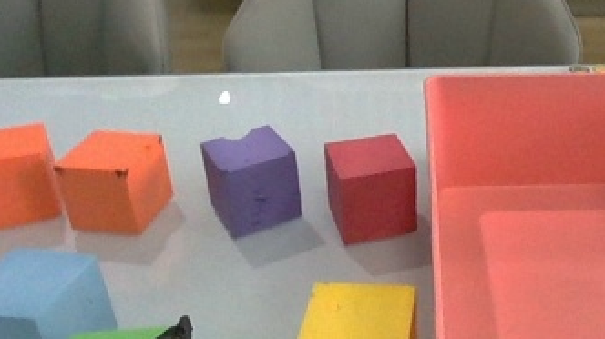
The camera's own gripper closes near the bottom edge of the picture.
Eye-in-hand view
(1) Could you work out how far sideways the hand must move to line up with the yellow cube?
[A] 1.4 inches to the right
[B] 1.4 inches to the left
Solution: B
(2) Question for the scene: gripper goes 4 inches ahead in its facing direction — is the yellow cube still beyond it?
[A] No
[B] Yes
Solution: B
